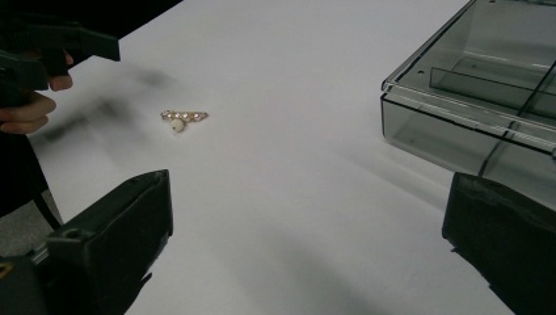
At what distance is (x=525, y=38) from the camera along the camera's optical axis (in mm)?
199

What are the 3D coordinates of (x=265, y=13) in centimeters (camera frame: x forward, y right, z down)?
(40.3, -1.7, -20.3)

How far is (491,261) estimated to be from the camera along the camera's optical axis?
7.2cm

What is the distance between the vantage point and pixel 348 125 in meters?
0.224

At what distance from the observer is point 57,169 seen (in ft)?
0.998

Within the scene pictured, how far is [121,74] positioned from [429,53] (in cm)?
40.1

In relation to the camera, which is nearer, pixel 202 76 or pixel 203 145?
pixel 203 145

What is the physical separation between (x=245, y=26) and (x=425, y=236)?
13.77 inches

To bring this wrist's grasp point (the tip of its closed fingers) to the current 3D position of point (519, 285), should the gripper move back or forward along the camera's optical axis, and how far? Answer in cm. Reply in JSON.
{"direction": "back", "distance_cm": 4.7}

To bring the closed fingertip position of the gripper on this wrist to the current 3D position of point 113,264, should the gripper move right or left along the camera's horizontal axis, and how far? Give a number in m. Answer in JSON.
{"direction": "left", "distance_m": 0.042}

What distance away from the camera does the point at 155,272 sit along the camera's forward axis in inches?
7.50

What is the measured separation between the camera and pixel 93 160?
0.295 meters

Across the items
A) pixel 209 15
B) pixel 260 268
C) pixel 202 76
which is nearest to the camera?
pixel 260 268

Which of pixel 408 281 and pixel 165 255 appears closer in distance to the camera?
pixel 408 281

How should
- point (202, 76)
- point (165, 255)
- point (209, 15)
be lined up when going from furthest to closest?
point (209, 15) → point (202, 76) → point (165, 255)

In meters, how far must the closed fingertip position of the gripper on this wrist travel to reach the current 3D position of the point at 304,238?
0.077

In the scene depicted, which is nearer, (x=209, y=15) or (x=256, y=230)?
(x=256, y=230)

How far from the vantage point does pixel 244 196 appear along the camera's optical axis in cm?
21.0

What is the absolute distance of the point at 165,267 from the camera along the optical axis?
191mm

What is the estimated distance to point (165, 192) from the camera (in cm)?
7.9

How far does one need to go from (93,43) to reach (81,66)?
0.784ft

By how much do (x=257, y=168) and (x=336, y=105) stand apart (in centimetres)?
8.6

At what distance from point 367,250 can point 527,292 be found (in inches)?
3.92

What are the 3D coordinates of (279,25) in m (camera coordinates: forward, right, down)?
(0.366, 0.003, -0.170)

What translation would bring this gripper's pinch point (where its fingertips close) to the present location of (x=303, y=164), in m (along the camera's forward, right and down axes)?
(0.100, 0.010, -0.001)

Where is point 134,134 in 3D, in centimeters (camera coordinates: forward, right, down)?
(30.2, -15.2, -2.4)

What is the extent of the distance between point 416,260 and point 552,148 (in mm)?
78
